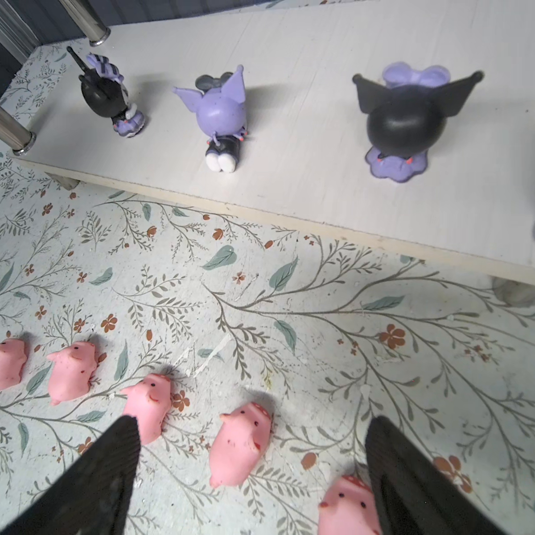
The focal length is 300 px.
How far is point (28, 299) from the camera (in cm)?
32.9
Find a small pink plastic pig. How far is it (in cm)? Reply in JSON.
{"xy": [240, 442], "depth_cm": 18.7}
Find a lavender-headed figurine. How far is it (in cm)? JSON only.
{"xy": [216, 103], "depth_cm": 20.0}
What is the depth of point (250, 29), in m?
0.282
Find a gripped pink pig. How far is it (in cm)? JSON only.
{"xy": [73, 370], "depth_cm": 24.8}
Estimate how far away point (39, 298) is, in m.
0.325
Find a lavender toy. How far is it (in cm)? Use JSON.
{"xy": [409, 106], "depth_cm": 14.0}
